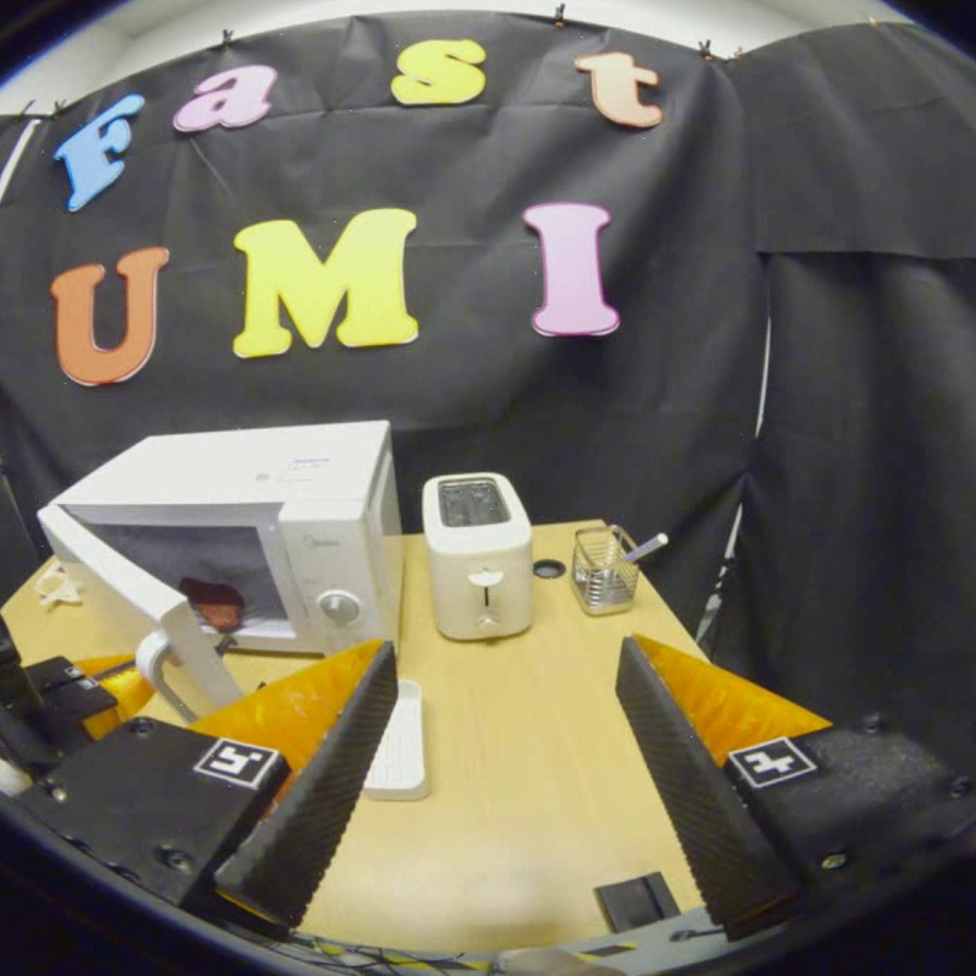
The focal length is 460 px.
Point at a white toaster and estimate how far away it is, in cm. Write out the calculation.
Position in the image: (477, 526)
Endpoints: (428, 561), (530, 549)
Size in the image = √((530 − 428)² + (561 − 549)²) = 103 px
Physical size ≈ 11.6 cm
Depth = focal length × physical size ÷ size in the image = 460 × 11.6 ÷ 103 = 51.8 cm
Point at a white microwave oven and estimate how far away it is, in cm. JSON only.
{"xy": [251, 511], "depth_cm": 40.4}
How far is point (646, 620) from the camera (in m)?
0.571
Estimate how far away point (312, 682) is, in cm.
11.1
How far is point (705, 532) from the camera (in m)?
1.023
